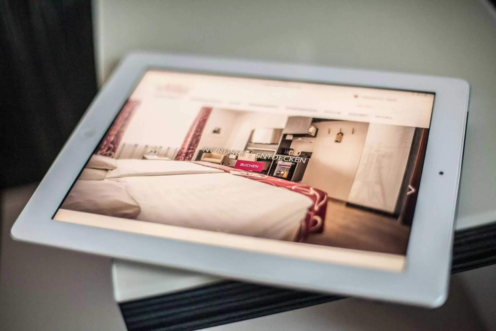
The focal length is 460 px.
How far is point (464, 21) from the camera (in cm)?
35.6
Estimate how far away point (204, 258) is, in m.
0.236
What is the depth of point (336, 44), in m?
0.358
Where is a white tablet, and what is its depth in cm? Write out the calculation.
Pixel: (265, 175)
Edges: (53, 168), (456, 182)
Size in pixels = sqrt((456 - 53)^2 + (182 - 168)^2) = 403 px
Physical size: about 23.5 cm
Depth = focal length * physical size / size in pixels = 460 * 23.5 / 403 = 26.8 cm
